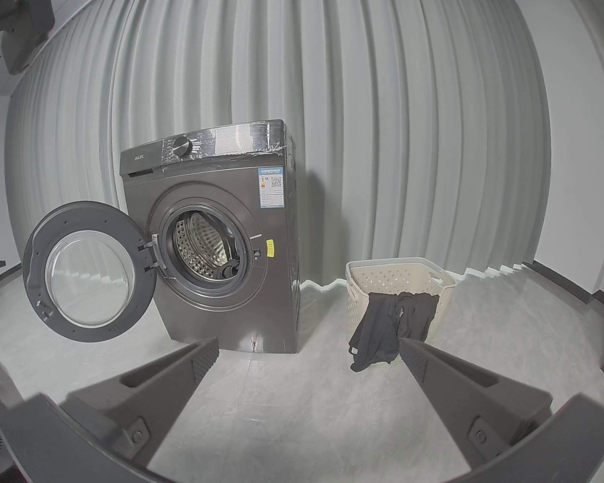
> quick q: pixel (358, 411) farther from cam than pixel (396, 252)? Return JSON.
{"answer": false}
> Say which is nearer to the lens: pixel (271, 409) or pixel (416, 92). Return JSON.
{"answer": "pixel (271, 409)"}
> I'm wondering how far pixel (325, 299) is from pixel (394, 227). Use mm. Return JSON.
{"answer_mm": 594}
